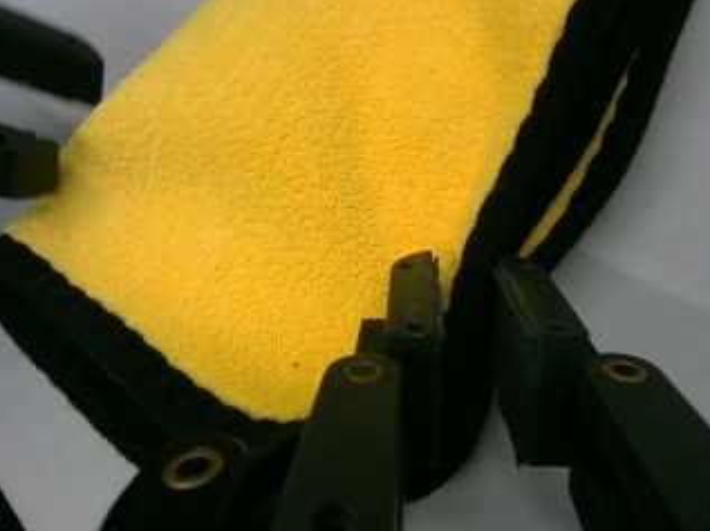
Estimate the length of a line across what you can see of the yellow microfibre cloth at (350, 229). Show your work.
True span ~ 16.1 cm
Edge pixels: (7, 229), (583, 229)
Span in the image = 583 - 7 = 576 px
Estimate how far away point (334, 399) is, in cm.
6.2
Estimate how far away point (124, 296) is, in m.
0.12
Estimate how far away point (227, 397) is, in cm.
9.7
